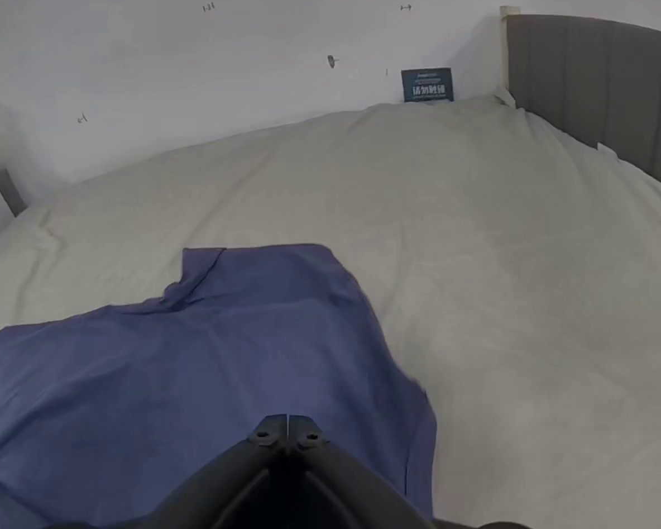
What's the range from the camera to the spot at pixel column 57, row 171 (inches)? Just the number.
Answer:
40
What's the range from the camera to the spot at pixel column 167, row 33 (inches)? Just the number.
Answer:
31
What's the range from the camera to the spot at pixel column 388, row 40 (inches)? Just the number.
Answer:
33
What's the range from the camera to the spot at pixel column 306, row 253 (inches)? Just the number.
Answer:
14
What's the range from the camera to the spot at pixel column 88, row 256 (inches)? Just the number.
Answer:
19
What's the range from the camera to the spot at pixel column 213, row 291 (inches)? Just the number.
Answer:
13
